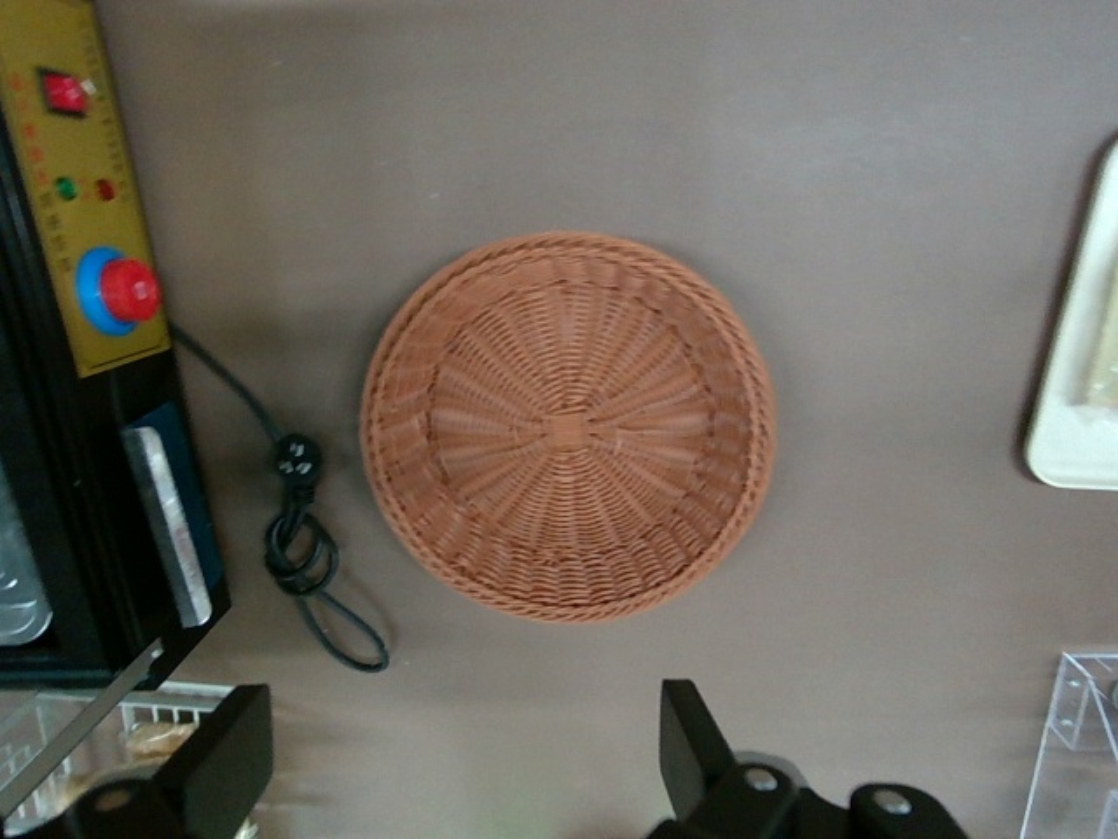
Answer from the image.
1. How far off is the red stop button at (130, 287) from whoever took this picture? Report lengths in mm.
about 446 mm
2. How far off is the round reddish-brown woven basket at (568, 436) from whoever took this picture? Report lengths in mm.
about 521 mm
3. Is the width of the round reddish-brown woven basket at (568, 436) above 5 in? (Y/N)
Y
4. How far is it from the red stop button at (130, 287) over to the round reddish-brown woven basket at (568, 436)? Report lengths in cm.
about 31.7 cm
